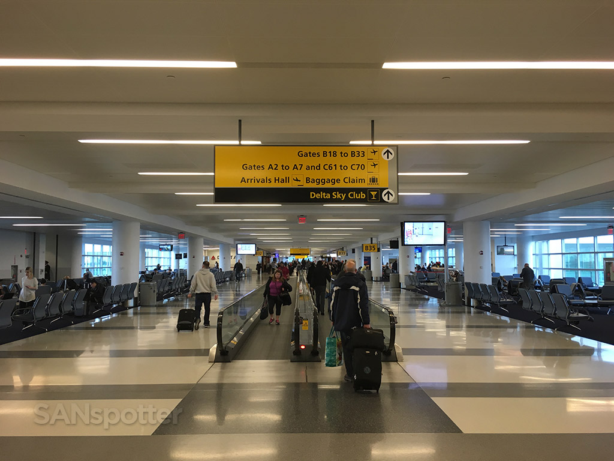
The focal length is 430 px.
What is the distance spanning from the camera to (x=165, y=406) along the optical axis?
545 centimetres

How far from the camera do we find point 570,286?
1820 cm

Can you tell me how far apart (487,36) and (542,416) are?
14.2 feet

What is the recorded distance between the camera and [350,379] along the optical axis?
6.62 meters

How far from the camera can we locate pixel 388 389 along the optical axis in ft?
20.4

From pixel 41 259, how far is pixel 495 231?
103 ft

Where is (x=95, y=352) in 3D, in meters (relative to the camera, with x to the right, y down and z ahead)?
(-4.39, 2.52, 8.87)

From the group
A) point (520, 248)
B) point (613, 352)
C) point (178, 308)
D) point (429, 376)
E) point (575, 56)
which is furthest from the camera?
point (520, 248)

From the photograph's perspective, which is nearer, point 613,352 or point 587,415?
point 587,415

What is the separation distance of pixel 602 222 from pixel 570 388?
65.8 ft

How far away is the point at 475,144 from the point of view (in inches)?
314

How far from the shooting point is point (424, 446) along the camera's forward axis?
14.0 ft

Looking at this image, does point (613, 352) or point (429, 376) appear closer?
point (429, 376)

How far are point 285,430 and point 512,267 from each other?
44155 mm

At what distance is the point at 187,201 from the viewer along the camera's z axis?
51.7 ft

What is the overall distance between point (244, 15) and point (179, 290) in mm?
25005

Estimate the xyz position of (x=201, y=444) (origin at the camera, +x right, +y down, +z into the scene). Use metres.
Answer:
(-1.07, 2.16, 4.32)

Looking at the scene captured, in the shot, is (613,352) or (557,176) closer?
(613,352)

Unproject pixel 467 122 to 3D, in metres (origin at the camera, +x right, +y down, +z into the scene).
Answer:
(2.21, -1.47, 5.86)

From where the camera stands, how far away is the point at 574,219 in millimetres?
20812

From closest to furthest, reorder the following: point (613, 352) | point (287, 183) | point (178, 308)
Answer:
point (287, 183) → point (613, 352) → point (178, 308)

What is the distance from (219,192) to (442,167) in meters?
6.30

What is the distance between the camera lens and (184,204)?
1662cm
